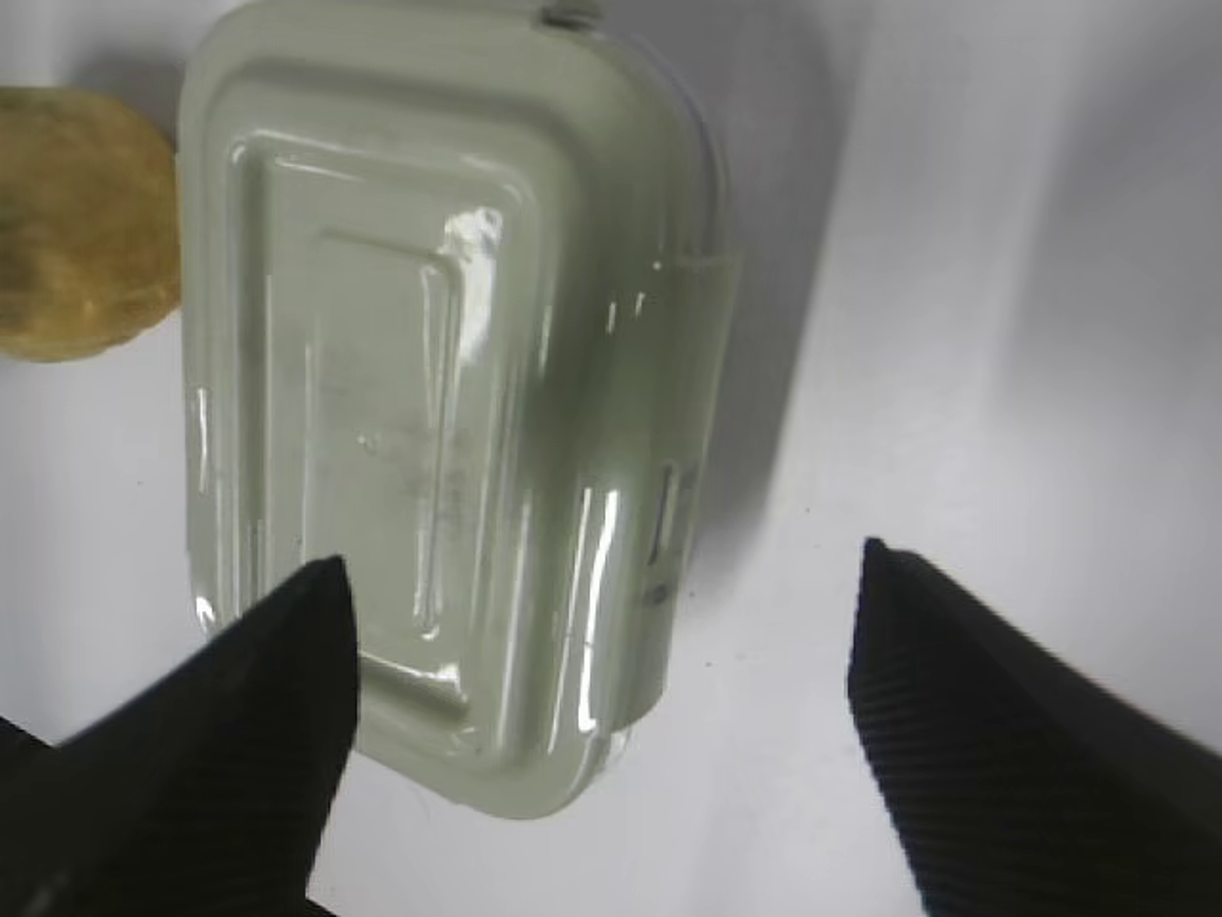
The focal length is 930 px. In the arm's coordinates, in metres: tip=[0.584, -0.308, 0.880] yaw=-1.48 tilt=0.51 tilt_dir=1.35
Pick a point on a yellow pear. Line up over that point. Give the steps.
Yellow pear: pixel (86, 167)
Going straight down, the gripper lands at: (798, 440)
Error right in the image ~ -0.164 m
Error up in the image ~ 0.055 m
Image right, in the arm's axes = (cos(yaw), sin(yaw)) = (cos(-1.48), sin(-1.48)) = (0.091, -0.996)
Image up, in the arm's axes = (-sin(yaw), cos(yaw)) = (0.996, 0.091)
Move = error right * image right + error up * image up = -0.164 * (0.091, -0.996) + 0.055 * (0.996, 0.091) = (0.040, 0.168) m
Goal = tip + move = (0.584, -0.308) + (0.040, 0.168) = (0.624, -0.140) m
Distance to move = sqrt(0.040**2 + 0.168**2) = 0.173 m
Lined up already (within 0.02 m)? 0.173 >= 0.02, so no
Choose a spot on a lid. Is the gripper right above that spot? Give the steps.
Lid: pixel (455, 287)
Going straight down, the gripper lands at: (798, 440)
Error right in the image ~ -0.041 m
Error up in the image ~ 0.037 m
Image right, in the arm's axes = (cos(yaw), sin(yaw)) = (cos(-1.48), sin(-1.48)) = (0.091, -0.996)
Image up, in the arm's axes = (-sin(yaw), cos(yaw)) = (0.996, 0.091)
Move = error right * image right + error up * image up = -0.041 * (0.091, -0.996) + 0.037 * (0.996, 0.091) = (0.033, 0.044) m
Goal = tip + move = (0.584, -0.308) + (0.033, 0.044) = (0.617, -0.264) m
Distance to move = sqrt(0.033**2 + 0.044**2) = 0.055 m
Lined up (within 0.02 m)? 0.055 >= 0.02, so no
